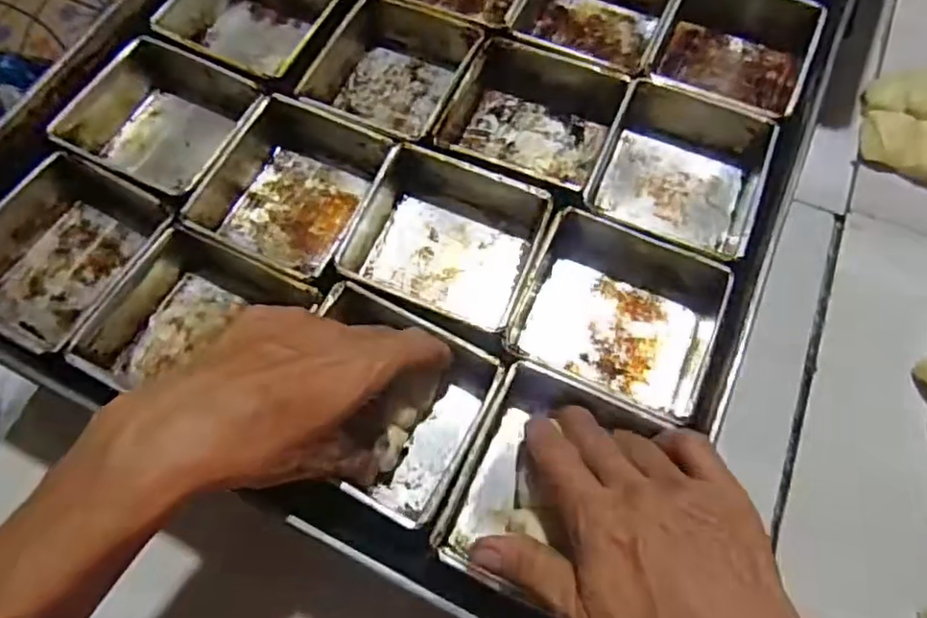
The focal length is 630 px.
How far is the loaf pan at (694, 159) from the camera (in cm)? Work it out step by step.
Endpoints: (612, 142), (760, 195)
Actual span ≈ 10.5 cm
Span in pixels = √((760 - 612)² + (195 - 142)²) = 157 px
Depth = focal length × actual span / span in pixels = 630 × 10.5 / 157 = 42.1 cm
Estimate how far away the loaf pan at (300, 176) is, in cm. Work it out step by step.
Endpoints: (324, 112), (246, 253)
Actual span ≈ 10.8 cm
Span in pixels = √((324 - 246)² + (253 - 112)²) = 161 px
Depth = focal length × actual span / span in pixels = 630 × 10.8 / 161 = 42.3 cm
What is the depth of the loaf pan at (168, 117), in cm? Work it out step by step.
Endpoints: (48, 133), (261, 93)
Actual span ≈ 15.4 cm
Span in pixels = √((261 - 48)² + (133 - 93)²) = 217 px
Depth = focal length × actual span / span in pixels = 630 × 15.4 / 217 = 44.7 cm
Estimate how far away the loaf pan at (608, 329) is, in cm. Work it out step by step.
Endpoints: (537, 280), (711, 349)
Actual span ≈ 11.3 cm
Span in pixels = √((711 - 537)² + (349 - 280)²) = 187 px
Depth = focal length × actual span / span in pixels = 630 × 11.3 / 187 = 38.1 cm
